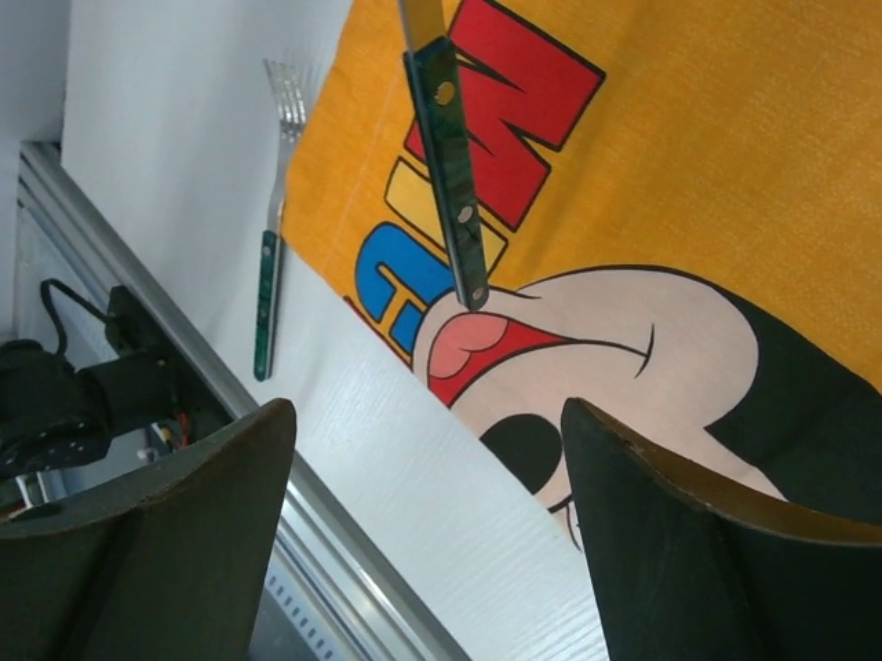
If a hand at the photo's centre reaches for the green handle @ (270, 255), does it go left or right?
left

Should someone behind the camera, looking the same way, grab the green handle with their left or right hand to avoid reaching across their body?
left

